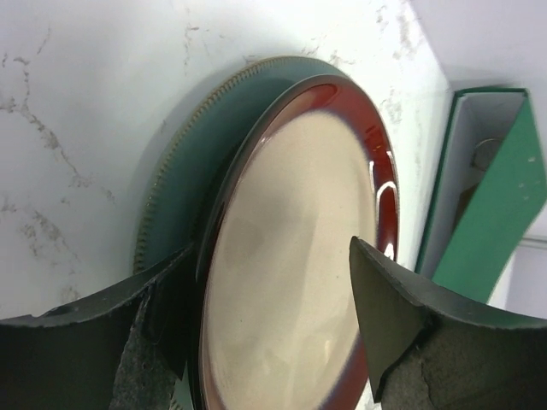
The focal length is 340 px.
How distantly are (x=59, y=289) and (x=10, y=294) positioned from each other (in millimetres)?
14

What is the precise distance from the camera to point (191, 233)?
0.461 feet

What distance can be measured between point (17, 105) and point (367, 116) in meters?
0.19

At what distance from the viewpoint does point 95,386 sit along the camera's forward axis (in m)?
0.07

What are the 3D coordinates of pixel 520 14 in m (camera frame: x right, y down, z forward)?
(0.206, -0.163, 0.282)

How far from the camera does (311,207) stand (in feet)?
0.70

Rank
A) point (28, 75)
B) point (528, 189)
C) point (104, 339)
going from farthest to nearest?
point (528, 189)
point (28, 75)
point (104, 339)

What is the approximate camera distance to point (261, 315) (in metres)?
0.19

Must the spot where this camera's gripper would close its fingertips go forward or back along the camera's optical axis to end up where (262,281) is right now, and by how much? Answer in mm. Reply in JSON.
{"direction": "forward", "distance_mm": 38}

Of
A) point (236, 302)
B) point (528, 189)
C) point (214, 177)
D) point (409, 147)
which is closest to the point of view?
point (214, 177)

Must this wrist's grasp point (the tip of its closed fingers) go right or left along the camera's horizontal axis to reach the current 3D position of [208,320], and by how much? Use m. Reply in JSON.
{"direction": "left", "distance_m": 0.031}

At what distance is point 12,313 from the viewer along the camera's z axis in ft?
0.38

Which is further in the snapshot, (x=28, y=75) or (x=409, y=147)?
(x=409, y=147)

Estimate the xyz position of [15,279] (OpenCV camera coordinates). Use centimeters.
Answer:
(-9.1, 2.5, 11.4)

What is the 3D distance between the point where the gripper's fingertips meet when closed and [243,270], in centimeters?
3.3

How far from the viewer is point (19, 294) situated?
0.12 metres

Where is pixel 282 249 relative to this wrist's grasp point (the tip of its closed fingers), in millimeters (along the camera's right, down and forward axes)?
(4, 7, 49)

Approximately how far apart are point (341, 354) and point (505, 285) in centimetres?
73.2

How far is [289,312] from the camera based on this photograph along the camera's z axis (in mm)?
210

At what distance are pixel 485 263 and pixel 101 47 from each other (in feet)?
1.71

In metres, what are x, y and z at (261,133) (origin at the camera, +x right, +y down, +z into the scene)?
(-0.007, -0.031, 0.142)

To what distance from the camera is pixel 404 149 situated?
322 millimetres

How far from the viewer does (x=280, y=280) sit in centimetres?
20.0

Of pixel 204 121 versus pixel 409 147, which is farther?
pixel 409 147

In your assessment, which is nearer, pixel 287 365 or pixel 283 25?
pixel 283 25

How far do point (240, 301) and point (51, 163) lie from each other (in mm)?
106

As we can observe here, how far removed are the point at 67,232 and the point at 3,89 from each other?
0.170ft
